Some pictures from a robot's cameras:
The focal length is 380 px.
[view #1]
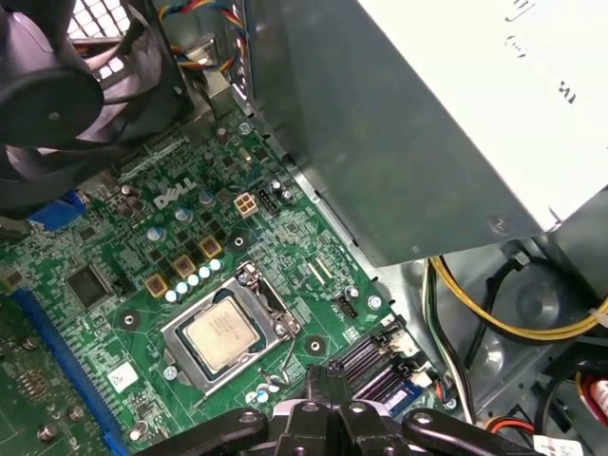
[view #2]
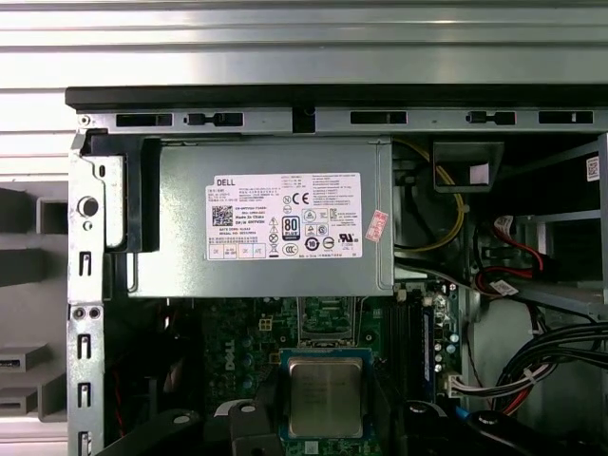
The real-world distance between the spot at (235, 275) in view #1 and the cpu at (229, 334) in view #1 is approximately 3.3 centimetres.
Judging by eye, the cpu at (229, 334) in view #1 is 20.8 centimetres from the camera.
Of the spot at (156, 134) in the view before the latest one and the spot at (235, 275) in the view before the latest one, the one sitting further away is the spot at (235, 275) in the view before the latest one.
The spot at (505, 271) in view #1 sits 24.2 centimetres from the camera.
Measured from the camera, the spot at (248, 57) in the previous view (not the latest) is 18.9 centimetres away.
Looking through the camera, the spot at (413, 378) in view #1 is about 20.2 centimetres away.
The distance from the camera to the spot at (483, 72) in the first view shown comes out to 9.3 centimetres.
